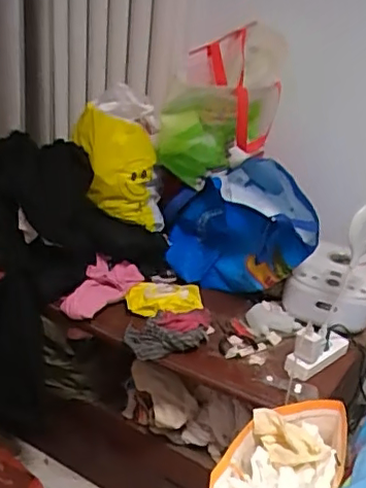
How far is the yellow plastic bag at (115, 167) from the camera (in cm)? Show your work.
Edge pixels: (121, 83), (132, 224)
Physical size ≈ 30.7 cm
Size in pixels = √((132 − 121)² + (224 − 83)²) = 141 px
Focal length ≈ 600 px
Depth = focal length × physical size / size in pixels = 600 × 30.7 / 141 = 130.6 cm
